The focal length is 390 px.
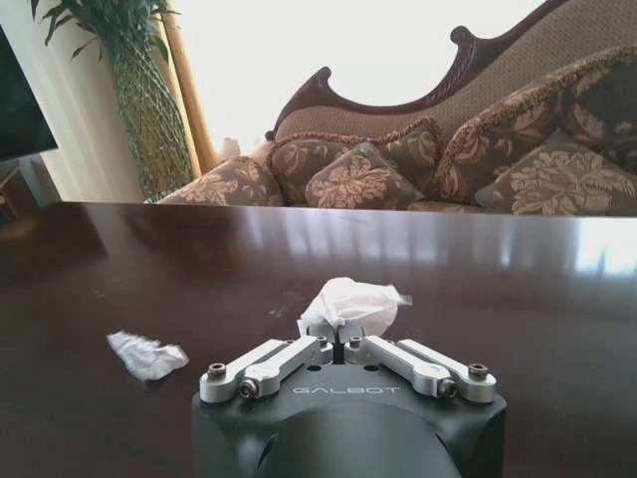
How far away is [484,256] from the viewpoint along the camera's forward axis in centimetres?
39.3

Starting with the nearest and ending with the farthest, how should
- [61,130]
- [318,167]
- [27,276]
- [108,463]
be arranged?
[108,463] < [27,276] < [318,167] < [61,130]

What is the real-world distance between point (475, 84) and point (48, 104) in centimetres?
232.3

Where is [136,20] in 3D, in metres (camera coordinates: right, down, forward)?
(-0.813, -1.007, 1.765)

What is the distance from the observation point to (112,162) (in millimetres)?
2691

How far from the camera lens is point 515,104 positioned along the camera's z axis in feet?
4.139

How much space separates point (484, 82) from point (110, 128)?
7.784 ft

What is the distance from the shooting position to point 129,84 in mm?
1869

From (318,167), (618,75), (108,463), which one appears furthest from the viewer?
(318,167)

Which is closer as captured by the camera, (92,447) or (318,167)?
(92,447)

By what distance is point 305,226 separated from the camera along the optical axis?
1.670 ft

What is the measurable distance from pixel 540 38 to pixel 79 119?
2528mm

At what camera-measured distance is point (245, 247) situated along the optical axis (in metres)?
0.483

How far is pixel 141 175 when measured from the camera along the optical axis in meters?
2.094

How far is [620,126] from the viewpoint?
1117 mm

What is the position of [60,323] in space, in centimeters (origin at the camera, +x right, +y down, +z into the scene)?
(-25.9, 8.4, 39.2)

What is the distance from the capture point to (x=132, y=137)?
6.563 feet

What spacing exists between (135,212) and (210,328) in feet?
1.273

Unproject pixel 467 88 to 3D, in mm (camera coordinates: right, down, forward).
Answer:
(583, -583, 1483)

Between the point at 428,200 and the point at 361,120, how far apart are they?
47.4 centimetres

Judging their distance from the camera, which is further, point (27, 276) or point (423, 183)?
point (423, 183)

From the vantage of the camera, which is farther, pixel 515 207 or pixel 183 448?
pixel 515 207

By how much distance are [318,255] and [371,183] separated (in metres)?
0.946
